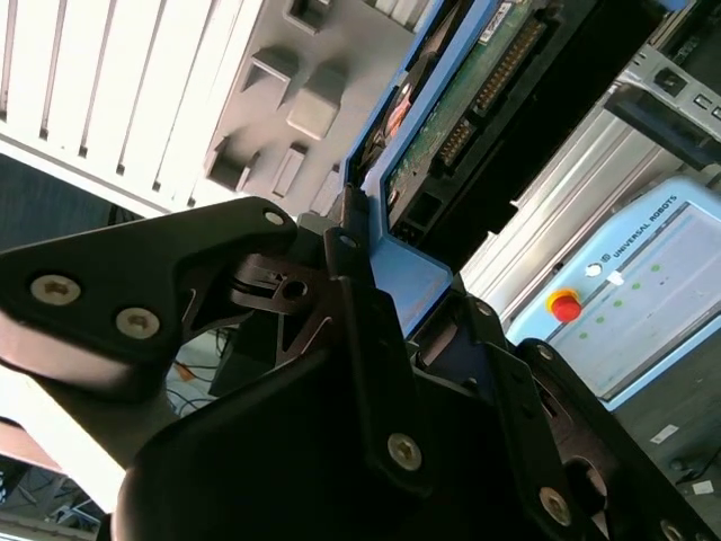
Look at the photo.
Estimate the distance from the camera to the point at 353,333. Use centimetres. 8.5
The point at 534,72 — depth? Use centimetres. 10.9
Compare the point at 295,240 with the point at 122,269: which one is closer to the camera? point at 122,269
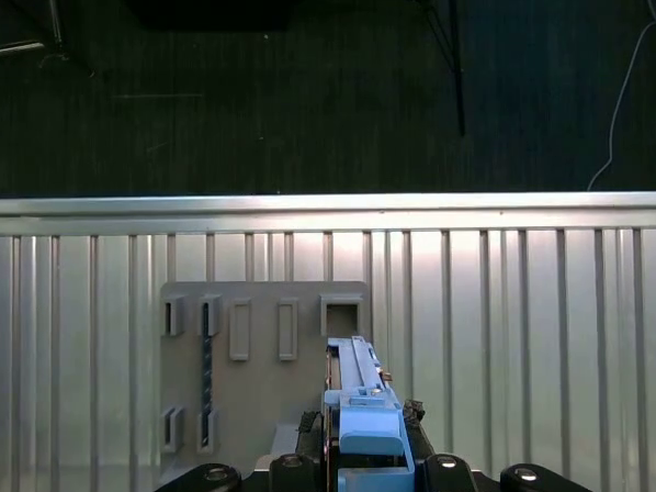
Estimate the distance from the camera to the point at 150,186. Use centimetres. 124.6
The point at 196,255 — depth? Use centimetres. 43.8
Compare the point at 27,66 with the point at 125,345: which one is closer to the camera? point at 125,345
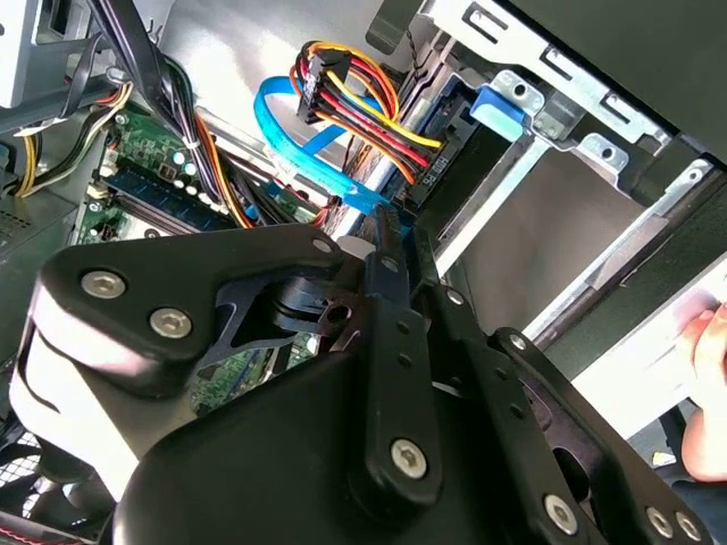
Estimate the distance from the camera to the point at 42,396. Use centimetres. 7.8
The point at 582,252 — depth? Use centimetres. 19.5
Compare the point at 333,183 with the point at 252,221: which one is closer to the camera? point at 333,183
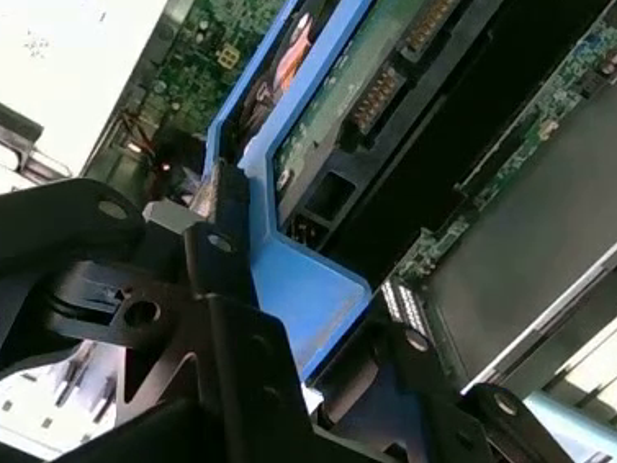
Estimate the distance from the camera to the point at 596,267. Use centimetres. 32.6
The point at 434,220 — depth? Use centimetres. 13.6
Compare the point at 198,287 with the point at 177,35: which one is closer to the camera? point at 198,287
